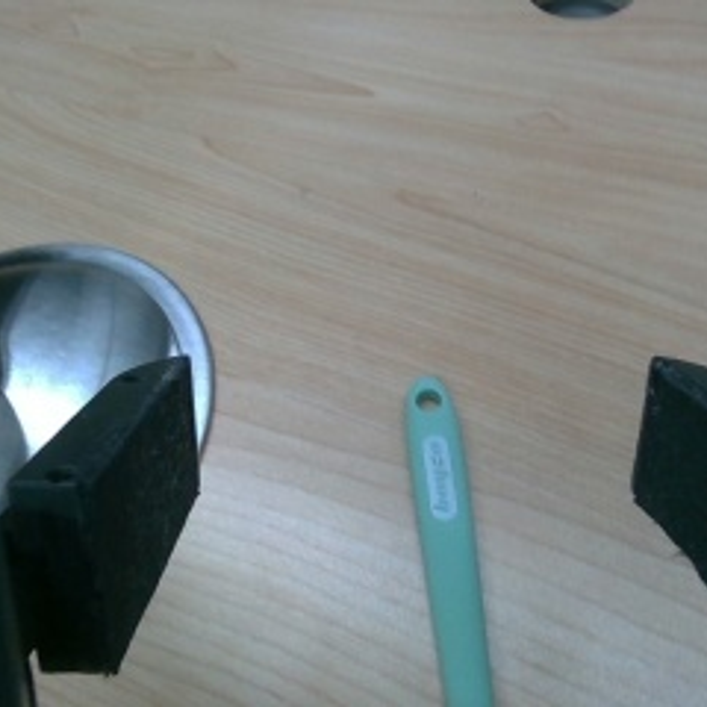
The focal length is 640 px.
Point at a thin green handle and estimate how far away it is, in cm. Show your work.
Position in the image: (449, 543)
Opposite edges: (422, 546), (474, 539)
Apparent size = √((474 - 422)² + (546 - 539)²) = 52 px
Actual size ≈ 1.4 cm
Distance from the camera = focal length · actual size / apparent size = 640 · 1.4 / 52 = 17.2 cm
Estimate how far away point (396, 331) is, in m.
0.209
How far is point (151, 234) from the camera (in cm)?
24.5
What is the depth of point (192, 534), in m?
0.179
